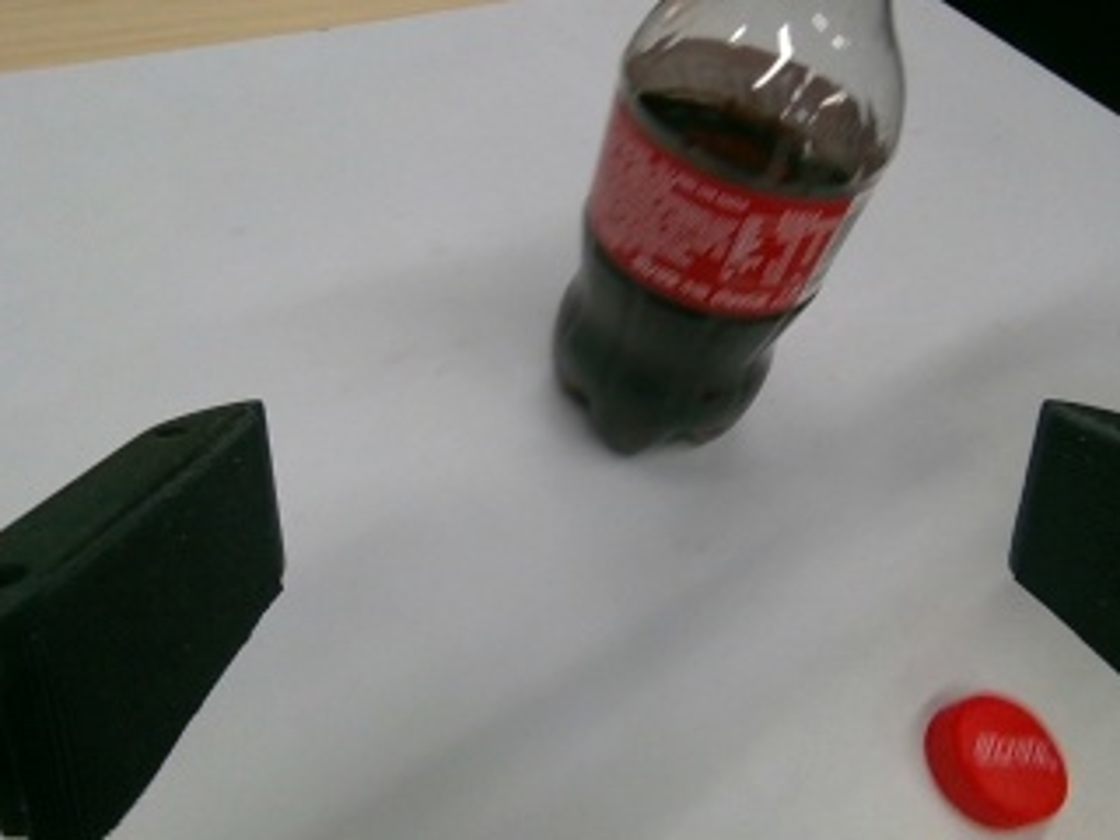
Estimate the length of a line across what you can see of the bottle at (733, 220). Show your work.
Real span ~ 5.7 cm
Edge pixels: (594, 185), (835, 246)
Apparent span = sqrt((835 - 594)**2 + (246 - 185)**2) = 249 px
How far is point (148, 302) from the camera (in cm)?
22.6
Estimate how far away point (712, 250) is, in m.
0.167
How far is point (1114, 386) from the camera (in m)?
0.293
